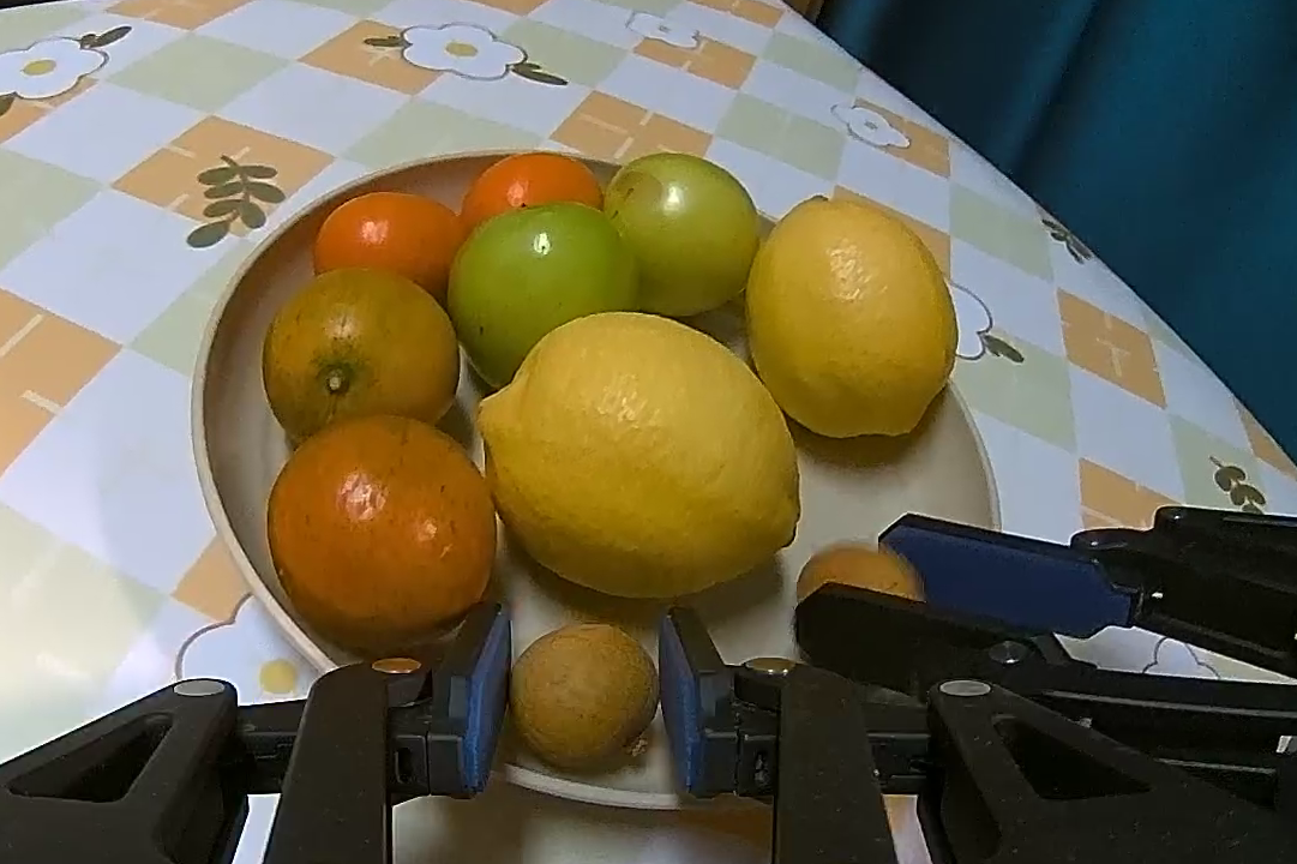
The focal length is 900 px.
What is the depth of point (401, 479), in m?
0.155
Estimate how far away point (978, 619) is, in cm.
14.9
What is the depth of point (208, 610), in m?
0.173
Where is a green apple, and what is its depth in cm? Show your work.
Position in the image: (683, 217)
Opposite edges: (658, 154), (717, 305)
Span in the image = sqrt((717 - 658)^2 + (305 - 154)^2) = 162 px
Real span: about 4.5 cm
Distance from the camera = focal length * real span / span in the image = 900 * 4.5 / 162 = 25.0 cm
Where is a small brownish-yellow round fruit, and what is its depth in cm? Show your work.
Position in the image: (583, 694)
Opposite edges: (552, 631), (617, 761)
Span in the image = sqrt((617 - 552)^2 + (761 - 631)^2) = 145 px
Real span: about 2.4 cm
Distance from the camera = focal length * real span / span in the image = 900 * 2.4 / 145 = 14.9 cm
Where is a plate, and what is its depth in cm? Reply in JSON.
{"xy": [863, 483], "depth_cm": 23.3}
